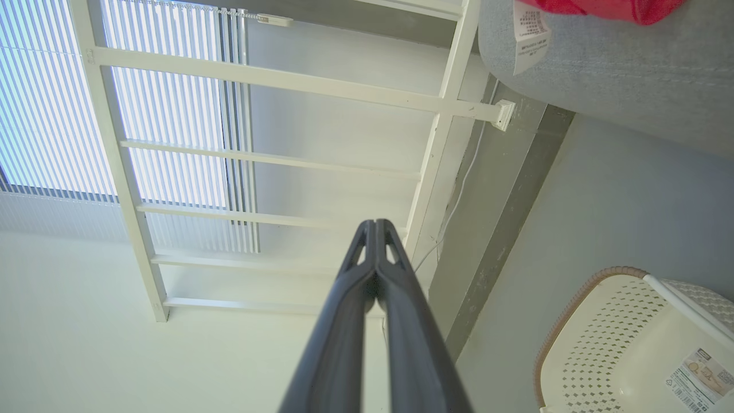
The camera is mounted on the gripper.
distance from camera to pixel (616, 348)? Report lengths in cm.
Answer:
42.8 cm
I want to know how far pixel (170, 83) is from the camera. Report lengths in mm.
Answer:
718 mm
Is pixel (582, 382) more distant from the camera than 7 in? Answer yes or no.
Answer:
yes
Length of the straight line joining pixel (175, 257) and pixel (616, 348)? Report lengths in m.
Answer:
1.202 m
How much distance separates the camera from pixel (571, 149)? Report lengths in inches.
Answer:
21.2 in
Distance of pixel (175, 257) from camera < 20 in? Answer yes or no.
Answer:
no
